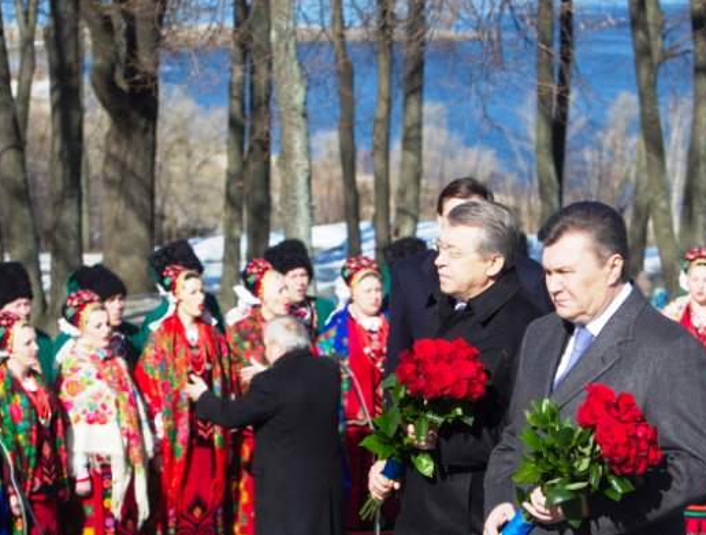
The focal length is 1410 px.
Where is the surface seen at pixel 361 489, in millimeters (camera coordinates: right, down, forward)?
(55, 1372, 8745)

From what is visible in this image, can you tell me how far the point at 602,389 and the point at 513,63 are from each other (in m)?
8.21

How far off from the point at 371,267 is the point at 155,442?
183cm

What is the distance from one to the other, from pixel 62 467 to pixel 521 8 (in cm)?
549

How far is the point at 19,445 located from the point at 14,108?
732 cm

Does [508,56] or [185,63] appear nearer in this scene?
[508,56]

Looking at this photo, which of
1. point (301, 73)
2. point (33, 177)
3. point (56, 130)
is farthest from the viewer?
point (33, 177)

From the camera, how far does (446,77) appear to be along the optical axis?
45.8ft

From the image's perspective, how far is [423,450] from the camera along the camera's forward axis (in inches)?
200

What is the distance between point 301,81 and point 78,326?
3.84m

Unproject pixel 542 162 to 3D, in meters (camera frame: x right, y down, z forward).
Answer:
(2.20, -1.23, 16.45)

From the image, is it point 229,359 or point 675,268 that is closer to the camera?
point 229,359

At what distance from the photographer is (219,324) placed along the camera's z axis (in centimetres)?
872

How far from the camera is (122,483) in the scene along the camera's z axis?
7581 mm

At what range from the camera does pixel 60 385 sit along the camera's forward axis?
7.56 metres

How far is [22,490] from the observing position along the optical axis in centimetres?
714

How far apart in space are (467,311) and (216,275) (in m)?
20.5

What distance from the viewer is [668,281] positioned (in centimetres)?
1508

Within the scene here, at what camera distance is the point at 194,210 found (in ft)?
127

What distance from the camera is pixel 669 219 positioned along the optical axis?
15741 millimetres

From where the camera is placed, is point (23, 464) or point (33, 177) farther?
point (33, 177)

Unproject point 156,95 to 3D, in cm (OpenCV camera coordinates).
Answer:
(-258, -227, 1850)

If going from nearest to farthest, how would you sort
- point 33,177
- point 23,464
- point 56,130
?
1. point 23,464
2. point 56,130
3. point 33,177
